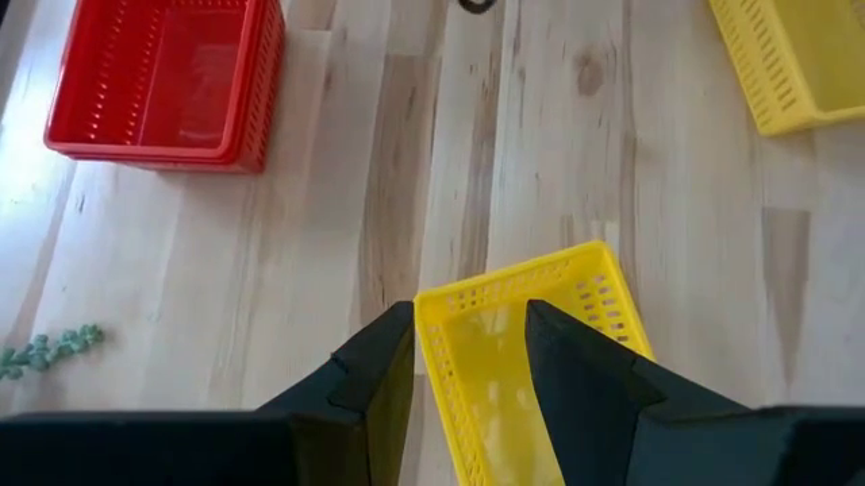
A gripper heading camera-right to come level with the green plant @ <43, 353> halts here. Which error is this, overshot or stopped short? overshot
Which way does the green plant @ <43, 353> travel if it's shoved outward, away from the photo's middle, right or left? left
